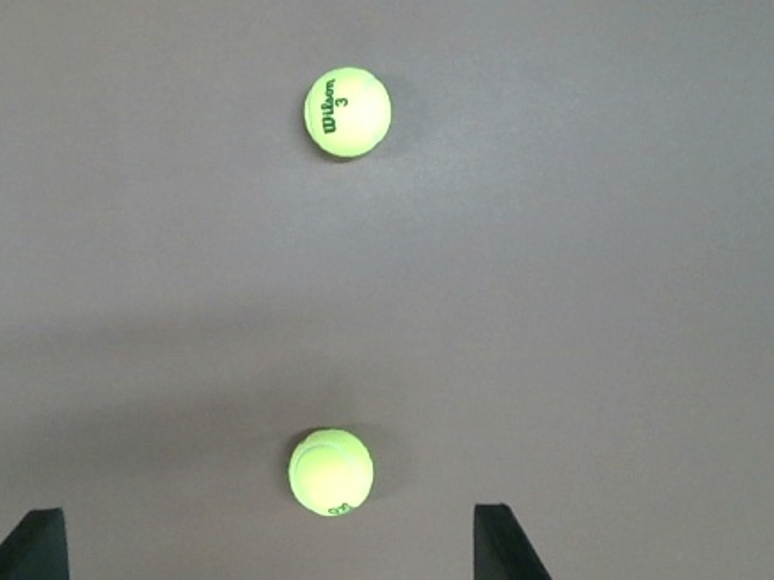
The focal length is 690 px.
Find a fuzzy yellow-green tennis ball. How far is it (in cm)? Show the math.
Pixel: (345, 104)
Edge pixels: (348, 68), (348, 157)
Span in the image = 157 - 68 = 89 px
Physical span ≈ 6.7 cm
Distance = focal length · physical span / span in the image = 690 · 6.7 / 89 = 51.9 cm
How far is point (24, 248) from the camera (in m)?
0.583
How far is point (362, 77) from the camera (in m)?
0.525
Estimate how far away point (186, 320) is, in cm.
58.9
